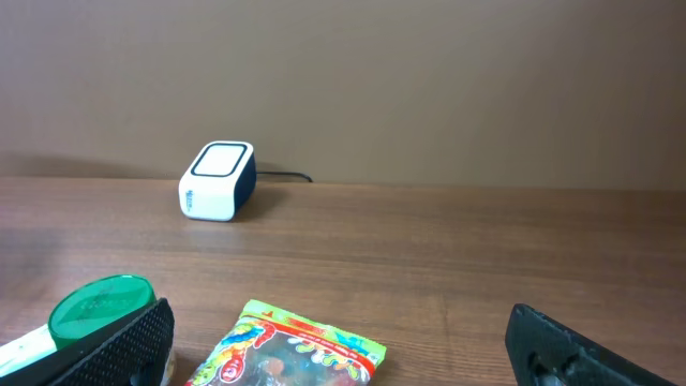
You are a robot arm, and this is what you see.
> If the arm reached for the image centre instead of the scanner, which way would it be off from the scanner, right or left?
right
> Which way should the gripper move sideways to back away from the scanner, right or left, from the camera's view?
right
